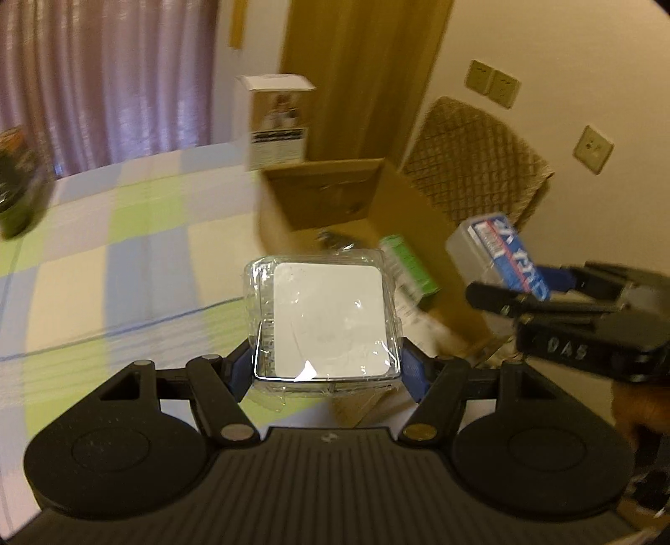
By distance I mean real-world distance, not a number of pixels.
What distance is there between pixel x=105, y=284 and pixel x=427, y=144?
Roughly 88.7 cm.
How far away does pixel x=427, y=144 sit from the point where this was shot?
Roughly 86.2 cm.
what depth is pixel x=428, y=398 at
Roughly 7.6 cm.
